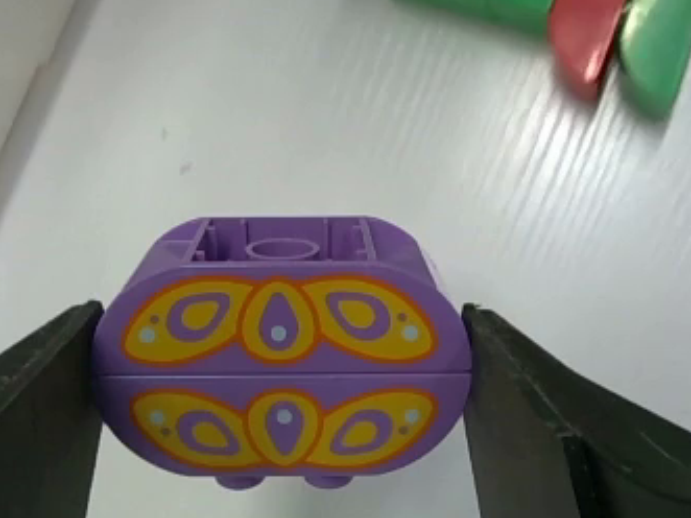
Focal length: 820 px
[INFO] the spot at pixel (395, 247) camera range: 6.1 inches
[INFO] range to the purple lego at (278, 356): 5.2 inches
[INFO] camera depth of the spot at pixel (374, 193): 11.0 inches
